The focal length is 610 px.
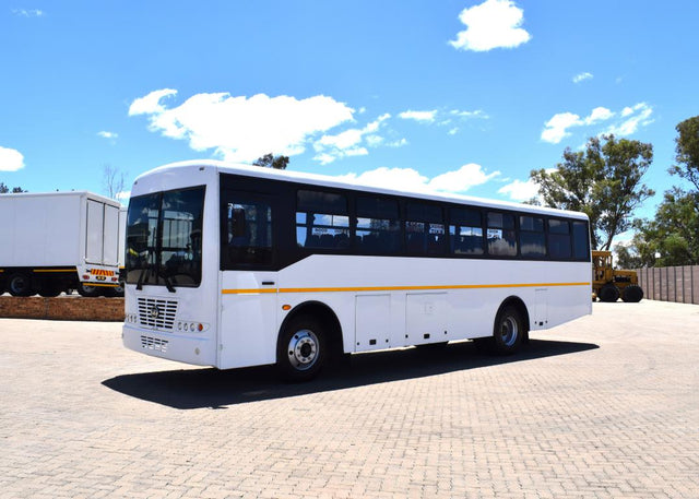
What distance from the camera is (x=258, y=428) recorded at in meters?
6.70

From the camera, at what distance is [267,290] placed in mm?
8781

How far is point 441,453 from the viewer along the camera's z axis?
5.77m

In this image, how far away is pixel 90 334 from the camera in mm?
16391

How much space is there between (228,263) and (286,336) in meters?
1.45

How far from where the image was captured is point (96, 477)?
5.00m

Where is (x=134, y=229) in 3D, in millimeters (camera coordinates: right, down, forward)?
(-3376, -309, 9555)

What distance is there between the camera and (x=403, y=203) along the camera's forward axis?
11086 mm

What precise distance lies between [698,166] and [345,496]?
61720mm

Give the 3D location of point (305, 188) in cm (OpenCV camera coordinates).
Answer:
(-69, -95, 948)

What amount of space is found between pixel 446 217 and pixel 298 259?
12.9ft

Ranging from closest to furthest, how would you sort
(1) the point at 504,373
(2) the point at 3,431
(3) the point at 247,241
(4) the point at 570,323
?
(2) the point at 3,431
(3) the point at 247,241
(1) the point at 504,373
(4) the point at 570,323

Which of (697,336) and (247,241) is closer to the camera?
(247,241)

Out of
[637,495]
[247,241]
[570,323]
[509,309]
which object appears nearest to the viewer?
[637,495]

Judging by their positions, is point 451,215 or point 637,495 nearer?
point 637,495

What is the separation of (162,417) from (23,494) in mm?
2587

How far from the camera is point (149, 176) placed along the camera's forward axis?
9617mm

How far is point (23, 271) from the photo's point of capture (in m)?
23.1

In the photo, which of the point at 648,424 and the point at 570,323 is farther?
the point at 570,323

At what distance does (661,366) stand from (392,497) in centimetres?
910

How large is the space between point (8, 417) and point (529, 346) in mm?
11898

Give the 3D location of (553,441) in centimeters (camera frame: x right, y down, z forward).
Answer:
(209, 198, 624)

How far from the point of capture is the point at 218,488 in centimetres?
475
